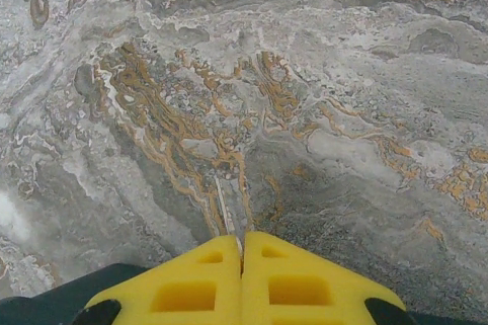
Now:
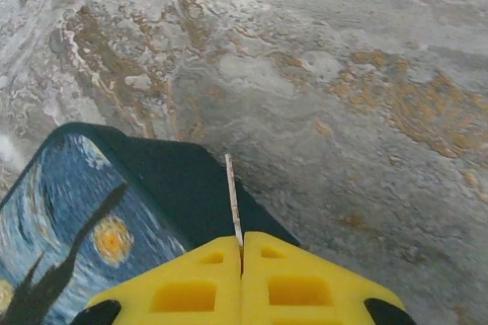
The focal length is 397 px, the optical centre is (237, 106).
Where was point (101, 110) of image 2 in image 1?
[147, 176]
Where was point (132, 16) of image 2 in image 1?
[193, 66]
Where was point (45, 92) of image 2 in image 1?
[65, 143]
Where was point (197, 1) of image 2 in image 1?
[282, 61]
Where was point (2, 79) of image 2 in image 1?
[2, 117]
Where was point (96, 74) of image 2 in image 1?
[141, 130]
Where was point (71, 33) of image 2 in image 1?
[107, 74]
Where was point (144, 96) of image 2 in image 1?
[207, 166]
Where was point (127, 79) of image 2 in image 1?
[184, 142]
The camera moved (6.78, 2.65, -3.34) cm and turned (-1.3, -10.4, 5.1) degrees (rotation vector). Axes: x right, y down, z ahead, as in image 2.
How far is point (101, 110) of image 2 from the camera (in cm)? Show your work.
Match in image 1: (147, 176)
Lens distortion: small
With the camera's turn undone = (147, 176) rotated by (1.3, 10.4, -5.1) degrees = (227, 170)
Disparity in x = 227 - 101 = 126 px
Pixels from centre = 227 - 237 = -10 px
Depth = (focal length · move right - pixels from centre · move ahead) / disparity = (397 · 6.78 - (-10) · (-3.34)) / 126 = (2691.66 - 33.4) / 126 = 2658.26 / 126 = 21.1 cm
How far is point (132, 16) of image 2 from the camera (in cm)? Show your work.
Match in image 1: (193, 66)
Lens distortion: small
With the camera's turn undone = (193, 66) rotated by (1.3, 10.4, -5.1) degrees = (261, 58)
Disparity in x = 261 - 132 = 129 px
Pixels from centre = 261 - 237 = 24 px
Depth = (focal length · move right - pixels from centre · move ahead) / disparity = (397 · 6.78 - 24 · (-3.34)) / 129 = (2691.66 - (-80.16)) / 129 = 2771.82 / 129 = 21.5 cm
